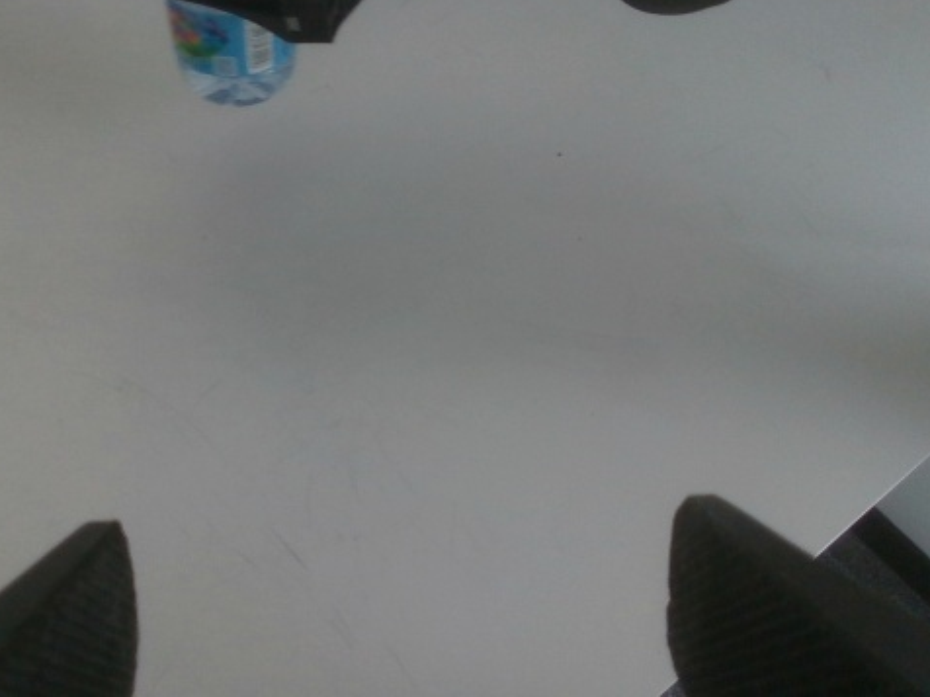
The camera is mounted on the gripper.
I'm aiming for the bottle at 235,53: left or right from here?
left
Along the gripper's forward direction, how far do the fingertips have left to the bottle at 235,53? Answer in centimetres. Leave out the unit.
33.5
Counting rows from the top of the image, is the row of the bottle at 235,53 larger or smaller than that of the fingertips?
smaller
